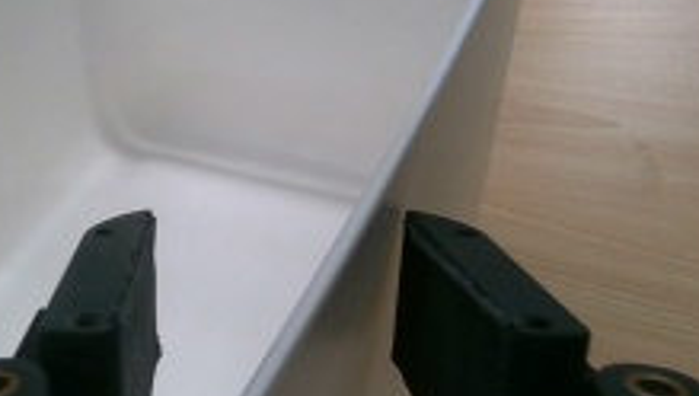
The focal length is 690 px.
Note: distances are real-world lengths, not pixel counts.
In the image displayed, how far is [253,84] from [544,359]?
21.3 centimetres

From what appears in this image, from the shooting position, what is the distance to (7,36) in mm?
244

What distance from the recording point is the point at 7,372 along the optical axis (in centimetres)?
6.4

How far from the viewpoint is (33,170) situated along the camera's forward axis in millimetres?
266

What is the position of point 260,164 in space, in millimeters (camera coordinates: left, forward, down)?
(38, 287, -14)

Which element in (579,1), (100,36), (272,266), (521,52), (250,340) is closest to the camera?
(250,340)

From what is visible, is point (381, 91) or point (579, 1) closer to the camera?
point (381, 91)

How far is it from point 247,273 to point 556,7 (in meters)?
0.218

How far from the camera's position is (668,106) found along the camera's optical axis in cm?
31.9

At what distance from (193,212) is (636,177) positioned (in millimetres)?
173

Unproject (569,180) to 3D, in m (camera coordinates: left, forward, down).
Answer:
(-0.083, 0.291, -0.006)

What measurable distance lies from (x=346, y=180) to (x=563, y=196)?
8.3 centimetres

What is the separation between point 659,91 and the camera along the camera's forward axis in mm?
326

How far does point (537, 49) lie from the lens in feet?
1.147

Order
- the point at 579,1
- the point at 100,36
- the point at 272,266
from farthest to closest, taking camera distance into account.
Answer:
the point at 579,1 > the point at 100,36 > the point at 272,266

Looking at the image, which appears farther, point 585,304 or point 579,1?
point 579,1

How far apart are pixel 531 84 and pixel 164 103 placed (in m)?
0.164

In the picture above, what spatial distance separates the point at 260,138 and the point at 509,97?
116mm

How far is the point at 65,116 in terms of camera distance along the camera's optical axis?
27.8cm

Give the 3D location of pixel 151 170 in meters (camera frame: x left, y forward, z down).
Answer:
(0.086, 0.291, -0.012)

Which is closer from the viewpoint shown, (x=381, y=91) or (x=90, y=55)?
(x=381, y=91)

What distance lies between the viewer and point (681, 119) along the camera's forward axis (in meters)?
0.313

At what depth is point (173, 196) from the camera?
0.282m
